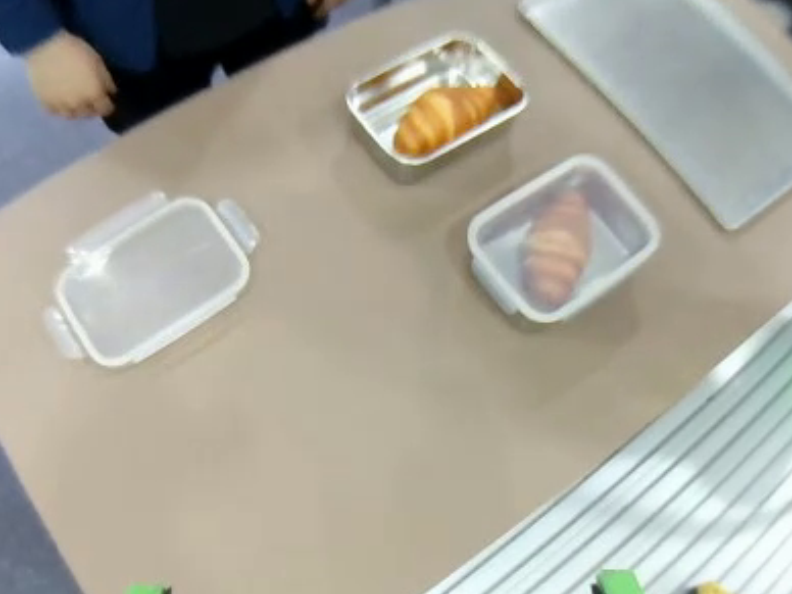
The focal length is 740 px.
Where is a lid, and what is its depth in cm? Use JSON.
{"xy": [154, 272], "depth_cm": 73.2}
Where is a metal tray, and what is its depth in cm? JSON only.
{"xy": [439, 96], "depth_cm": 77.1}
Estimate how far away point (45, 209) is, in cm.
75.2
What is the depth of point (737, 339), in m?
0.775
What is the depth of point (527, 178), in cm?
80.8
